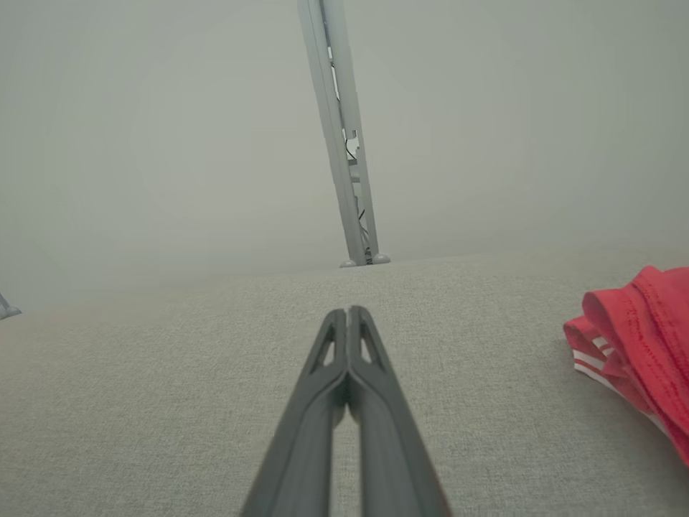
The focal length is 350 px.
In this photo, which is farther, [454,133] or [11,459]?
[454,133]

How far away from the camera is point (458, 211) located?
754 millimetres

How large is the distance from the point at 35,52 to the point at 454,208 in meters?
0.90

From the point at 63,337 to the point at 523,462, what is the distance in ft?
1.84

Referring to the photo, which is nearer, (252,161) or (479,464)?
(479,464)

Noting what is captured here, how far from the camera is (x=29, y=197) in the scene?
33.40 inches

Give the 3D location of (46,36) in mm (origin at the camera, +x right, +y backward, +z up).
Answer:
(-583, -695, 434)

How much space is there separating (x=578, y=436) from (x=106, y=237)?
1.00 metres

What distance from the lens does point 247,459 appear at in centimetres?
23.4

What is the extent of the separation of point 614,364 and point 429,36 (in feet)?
2.01

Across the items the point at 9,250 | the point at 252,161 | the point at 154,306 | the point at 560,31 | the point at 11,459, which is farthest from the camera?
the point at 9,250

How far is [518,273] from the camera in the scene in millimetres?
401

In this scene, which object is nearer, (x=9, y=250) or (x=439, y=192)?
(x=439, y=192)

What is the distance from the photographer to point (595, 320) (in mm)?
230

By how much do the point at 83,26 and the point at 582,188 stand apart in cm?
101.1

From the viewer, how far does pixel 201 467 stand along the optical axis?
9.22 inches

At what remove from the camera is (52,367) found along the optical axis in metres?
0.39

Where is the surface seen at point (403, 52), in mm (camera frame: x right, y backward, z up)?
(104, -651, 363)

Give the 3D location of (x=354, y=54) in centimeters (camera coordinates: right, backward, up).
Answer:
(1.7, -66.2, 36.4)

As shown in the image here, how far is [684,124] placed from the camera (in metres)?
0.63

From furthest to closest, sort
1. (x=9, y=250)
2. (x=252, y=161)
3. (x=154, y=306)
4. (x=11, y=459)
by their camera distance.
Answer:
(x=9, y=250), (x=252, y=161), (x=154, y=306), (x=11, y=459)

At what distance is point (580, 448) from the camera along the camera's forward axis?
8.14 inches

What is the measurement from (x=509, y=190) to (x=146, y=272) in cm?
87.2
